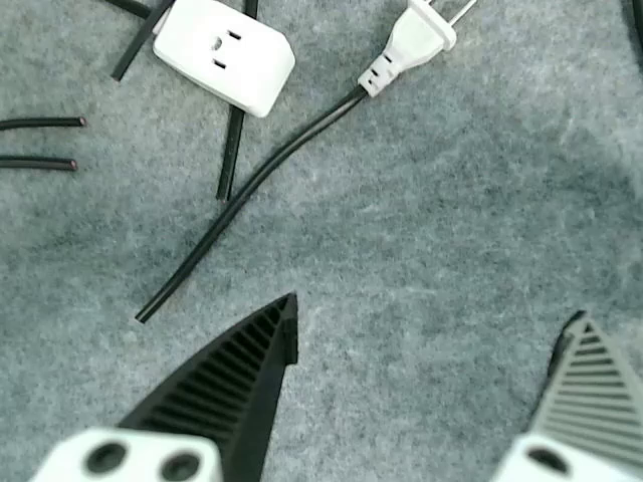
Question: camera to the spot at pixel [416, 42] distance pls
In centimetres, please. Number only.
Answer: 17

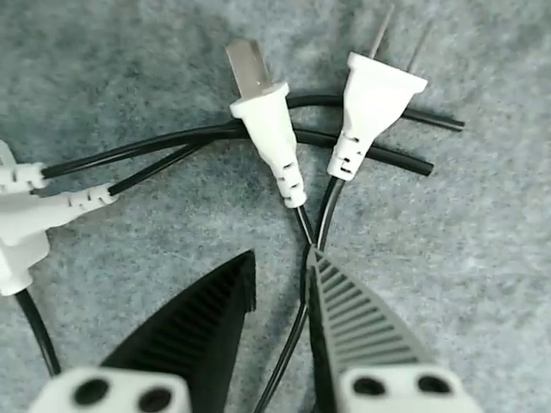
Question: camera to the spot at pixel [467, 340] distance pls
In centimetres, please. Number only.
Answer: 15

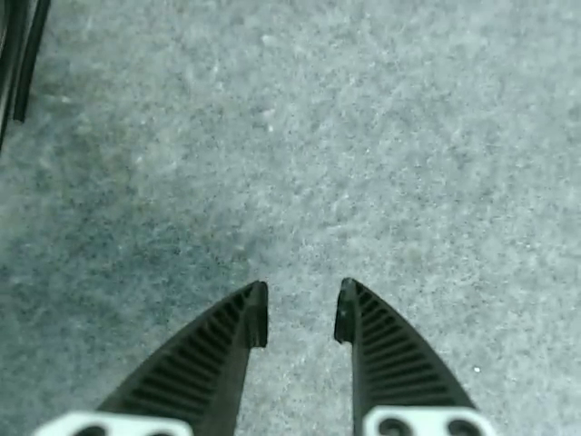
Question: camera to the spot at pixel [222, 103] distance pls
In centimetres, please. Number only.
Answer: 18

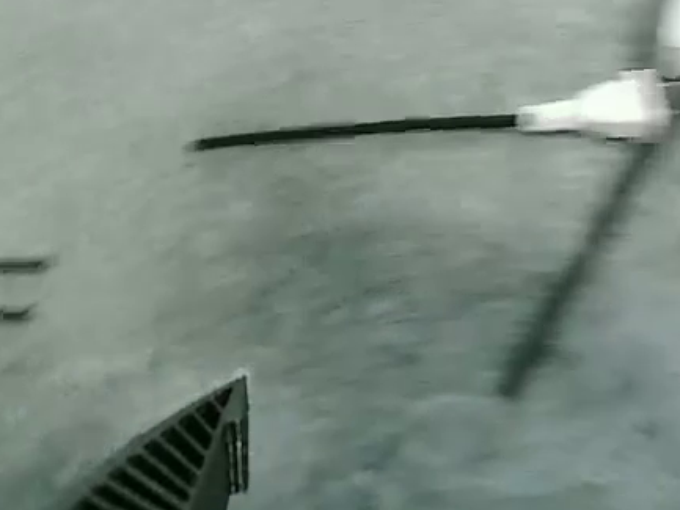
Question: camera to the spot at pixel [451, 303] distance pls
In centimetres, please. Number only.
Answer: 22

